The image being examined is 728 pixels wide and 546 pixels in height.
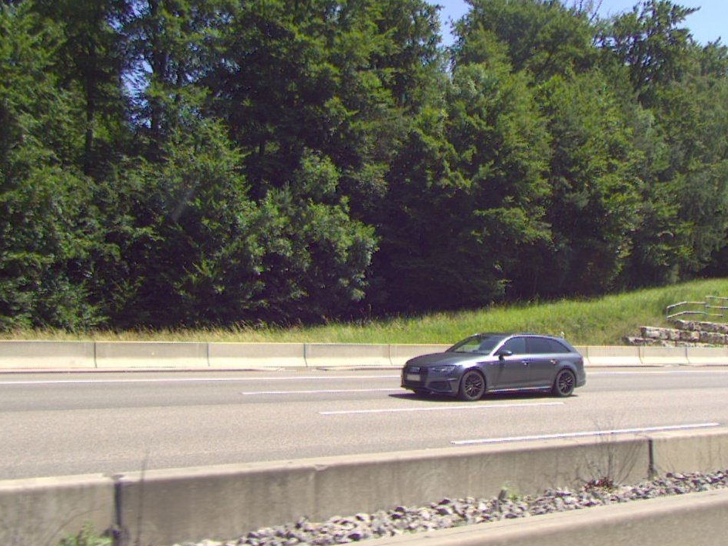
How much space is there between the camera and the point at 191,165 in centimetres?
3639

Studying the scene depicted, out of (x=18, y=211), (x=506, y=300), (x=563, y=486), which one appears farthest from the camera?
(x=506, y=300)

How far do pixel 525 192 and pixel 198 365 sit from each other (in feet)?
95.3

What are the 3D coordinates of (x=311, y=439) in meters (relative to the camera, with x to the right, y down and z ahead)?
(-0.66, 2.01, 9.47)

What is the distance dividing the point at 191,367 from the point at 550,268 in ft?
120

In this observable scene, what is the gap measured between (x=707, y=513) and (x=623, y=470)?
1888mm

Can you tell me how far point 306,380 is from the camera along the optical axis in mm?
18617

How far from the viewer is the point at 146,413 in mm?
11480

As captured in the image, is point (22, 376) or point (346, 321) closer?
point (22, 376)

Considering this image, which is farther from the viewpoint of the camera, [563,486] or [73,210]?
[73,210]

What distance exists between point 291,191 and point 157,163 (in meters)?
6.98

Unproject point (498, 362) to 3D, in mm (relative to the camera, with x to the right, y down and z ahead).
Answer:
(2927, 1896, 16707)

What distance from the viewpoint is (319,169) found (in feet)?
130

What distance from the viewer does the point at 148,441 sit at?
912 centimetres

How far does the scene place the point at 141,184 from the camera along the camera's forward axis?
37135 millimetres

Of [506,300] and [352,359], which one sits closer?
[352,359]

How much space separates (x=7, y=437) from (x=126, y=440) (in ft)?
4.99

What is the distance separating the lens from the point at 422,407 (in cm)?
1351

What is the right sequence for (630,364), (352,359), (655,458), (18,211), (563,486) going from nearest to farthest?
(563,486)
(655,458)
(352,359)
(630,364)
(18,211)

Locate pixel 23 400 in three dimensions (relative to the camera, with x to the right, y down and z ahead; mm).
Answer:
(-5976, 2136, 12925)

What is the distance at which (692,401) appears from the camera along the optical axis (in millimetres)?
16159

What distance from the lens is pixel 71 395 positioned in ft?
44.3

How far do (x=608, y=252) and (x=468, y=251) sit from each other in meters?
9.45
